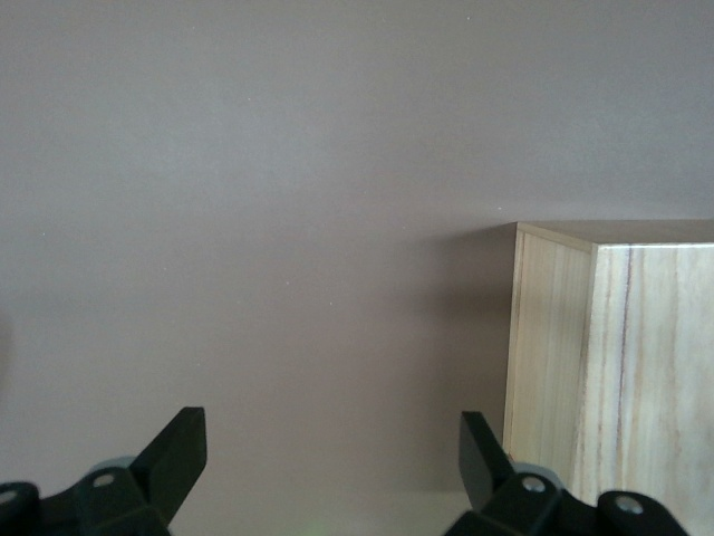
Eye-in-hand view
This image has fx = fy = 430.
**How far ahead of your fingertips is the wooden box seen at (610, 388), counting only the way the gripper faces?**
21.7 cm

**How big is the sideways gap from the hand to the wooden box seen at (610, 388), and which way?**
23.5 cm right

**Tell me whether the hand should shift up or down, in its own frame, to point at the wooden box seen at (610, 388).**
down

